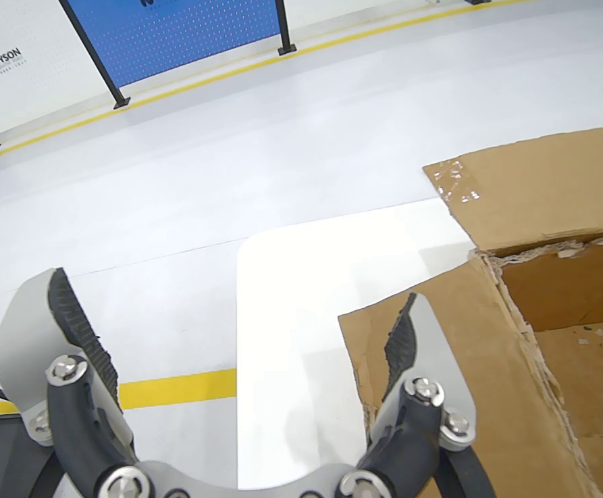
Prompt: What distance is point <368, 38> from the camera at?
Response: 2.59 m or so.

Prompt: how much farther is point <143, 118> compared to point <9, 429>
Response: Point <143, 118> sits 1.45 m further back.

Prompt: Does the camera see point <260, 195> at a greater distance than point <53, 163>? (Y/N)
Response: N

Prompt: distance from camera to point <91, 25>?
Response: Depth: 2.16 m.

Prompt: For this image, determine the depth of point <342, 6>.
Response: About 2.52 m.

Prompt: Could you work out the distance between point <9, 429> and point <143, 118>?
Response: Straight line: 2.19 m.

